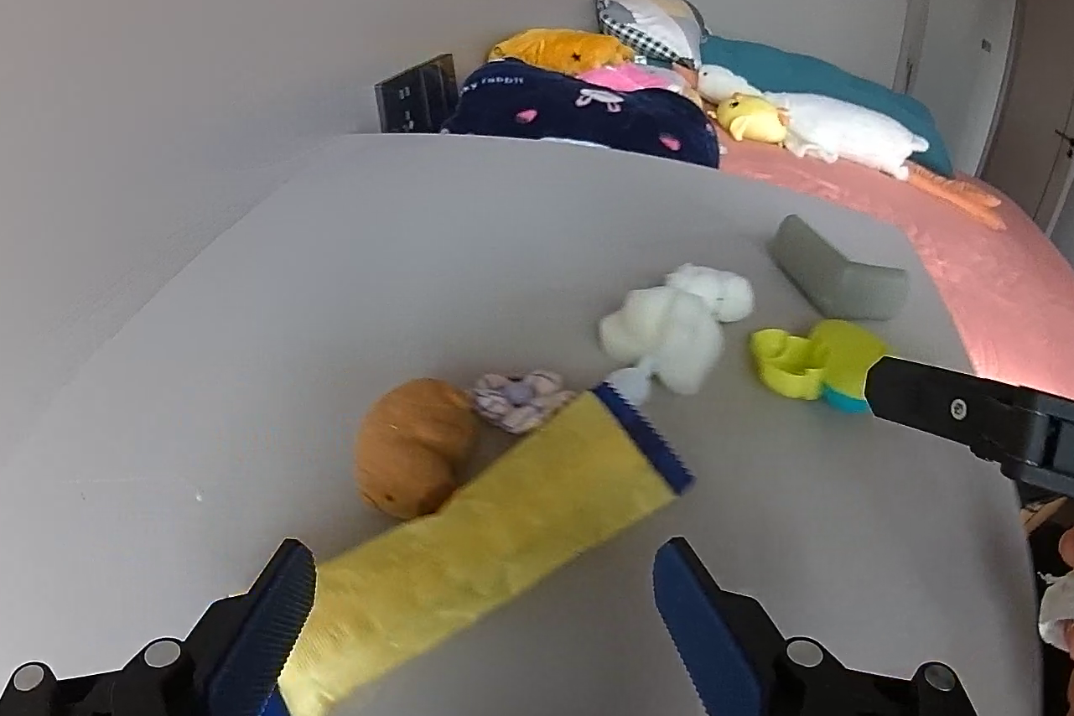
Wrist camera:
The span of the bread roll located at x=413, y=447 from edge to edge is 4 cm.
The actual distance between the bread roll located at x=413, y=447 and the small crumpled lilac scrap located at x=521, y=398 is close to 5 cm.
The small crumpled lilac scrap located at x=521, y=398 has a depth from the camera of 18 cm.
